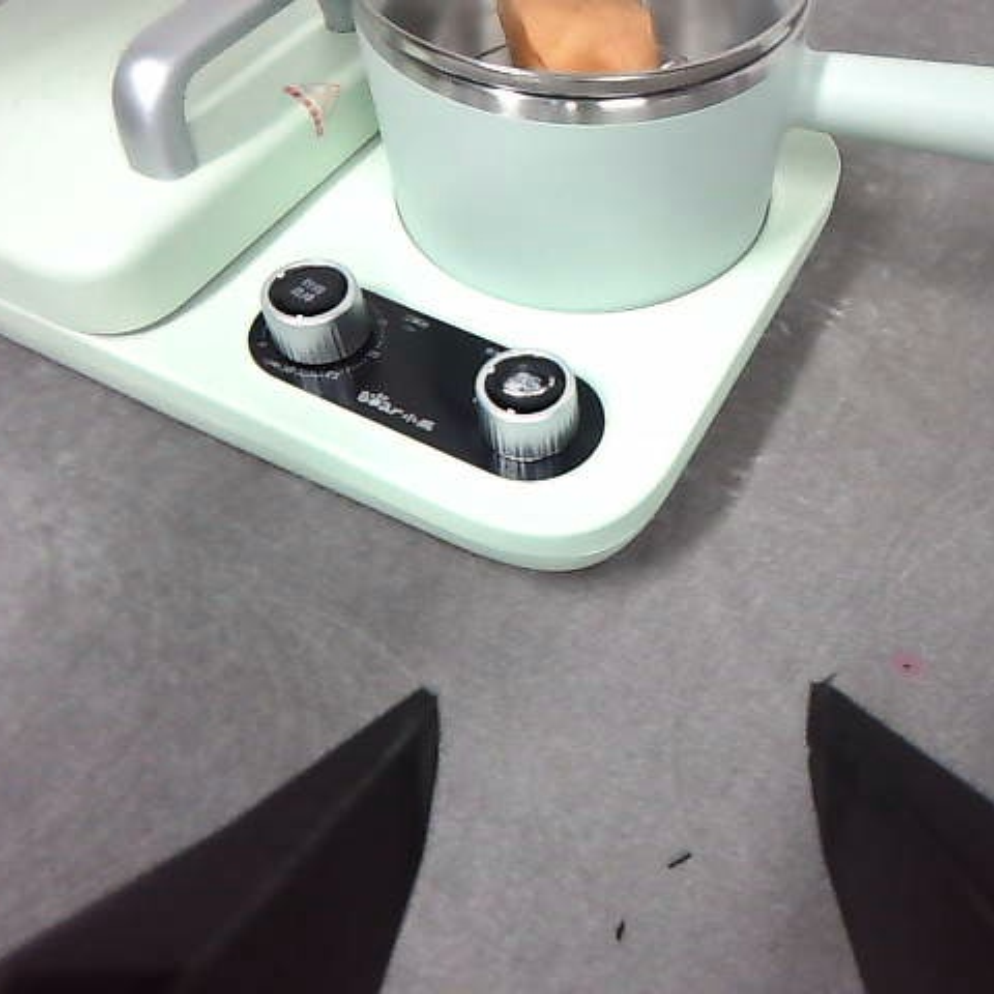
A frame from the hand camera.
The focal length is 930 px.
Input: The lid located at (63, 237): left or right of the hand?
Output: left
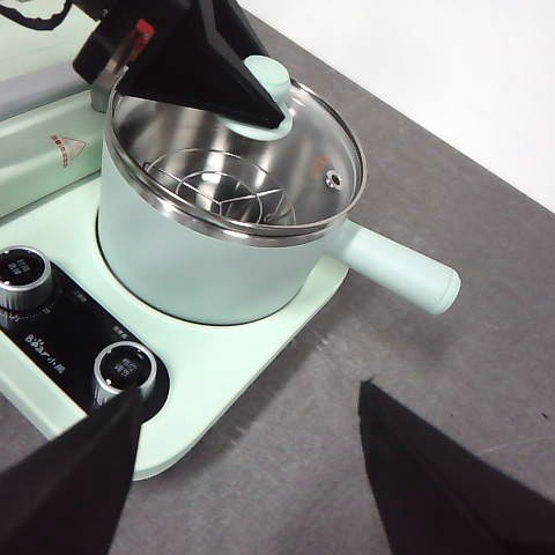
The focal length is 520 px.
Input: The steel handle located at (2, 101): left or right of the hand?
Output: left
